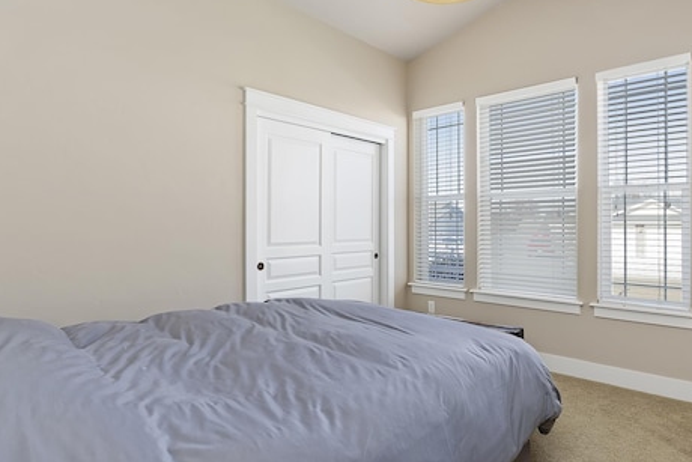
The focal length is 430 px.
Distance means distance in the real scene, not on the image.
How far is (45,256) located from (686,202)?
3763 mm

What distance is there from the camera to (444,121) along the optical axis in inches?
159

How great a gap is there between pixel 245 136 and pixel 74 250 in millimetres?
1252

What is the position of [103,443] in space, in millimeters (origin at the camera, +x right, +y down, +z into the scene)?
(-435, 384, 824)

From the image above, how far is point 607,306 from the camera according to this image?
2.99 m

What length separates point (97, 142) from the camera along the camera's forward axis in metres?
2.46

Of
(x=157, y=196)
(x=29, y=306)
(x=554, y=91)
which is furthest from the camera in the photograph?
(x=554, y=91)

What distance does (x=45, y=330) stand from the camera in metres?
1.49

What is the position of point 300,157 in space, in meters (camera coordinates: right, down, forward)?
(-0.34, -0.58, 3.44)

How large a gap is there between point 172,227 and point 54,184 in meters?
0.63

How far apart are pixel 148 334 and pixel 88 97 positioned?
1432 mm

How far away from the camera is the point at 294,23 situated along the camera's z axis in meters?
3.35

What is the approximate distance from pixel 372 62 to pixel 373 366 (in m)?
3.25

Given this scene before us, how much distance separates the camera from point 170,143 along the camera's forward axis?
273 centimetres

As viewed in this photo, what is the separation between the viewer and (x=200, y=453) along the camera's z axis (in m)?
0.87

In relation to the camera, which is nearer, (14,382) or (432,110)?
(14,382)

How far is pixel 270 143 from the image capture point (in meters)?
3.25

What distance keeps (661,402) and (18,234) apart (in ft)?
12.4

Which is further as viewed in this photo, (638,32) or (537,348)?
(537,348)

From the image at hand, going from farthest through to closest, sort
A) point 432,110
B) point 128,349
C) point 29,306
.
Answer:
1. point 432,110
2. point 29,306
3. point 128,349

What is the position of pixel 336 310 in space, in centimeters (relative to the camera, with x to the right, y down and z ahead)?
(-4, 40, 221)

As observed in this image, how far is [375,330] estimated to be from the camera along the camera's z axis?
179cm

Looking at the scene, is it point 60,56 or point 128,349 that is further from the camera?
point 60,56
